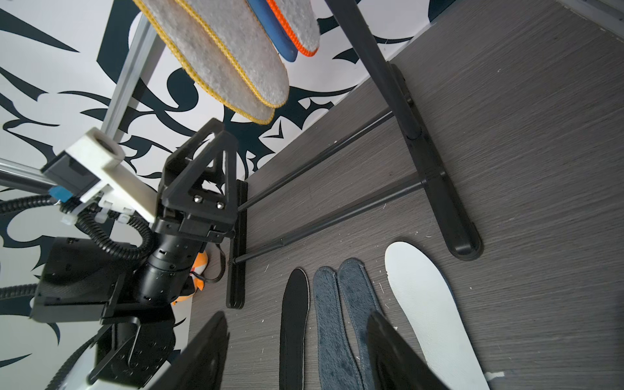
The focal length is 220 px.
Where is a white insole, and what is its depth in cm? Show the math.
Position in the image: (419, 286)
Opposite edges: (413, 329), (456, 308)
Span in pixels = √((456 - 413)² + (329 - 308)²) = 48 px
True span ≈ 6.4 cm
Depth = focal length · true span / span in pixels = 220 · 6.4 / 48 = 29.3 cm
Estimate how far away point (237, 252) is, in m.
0.649
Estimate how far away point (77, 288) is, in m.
0.201
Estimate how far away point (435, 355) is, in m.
0.289
